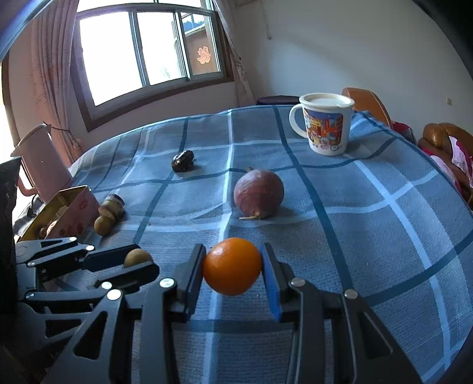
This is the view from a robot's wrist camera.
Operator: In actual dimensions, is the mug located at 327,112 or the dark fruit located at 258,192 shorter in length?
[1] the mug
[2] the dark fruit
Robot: 2
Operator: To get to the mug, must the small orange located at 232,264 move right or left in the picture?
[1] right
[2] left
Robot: 1
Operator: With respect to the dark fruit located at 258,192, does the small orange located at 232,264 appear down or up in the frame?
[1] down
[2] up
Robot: 1
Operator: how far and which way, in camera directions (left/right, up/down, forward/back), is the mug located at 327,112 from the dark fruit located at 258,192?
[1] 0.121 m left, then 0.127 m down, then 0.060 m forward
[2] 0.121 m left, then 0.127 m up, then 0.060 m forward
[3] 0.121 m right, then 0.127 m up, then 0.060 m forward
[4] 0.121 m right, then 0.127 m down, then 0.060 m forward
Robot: 3
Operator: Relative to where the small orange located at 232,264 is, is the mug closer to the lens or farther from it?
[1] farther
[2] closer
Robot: 1
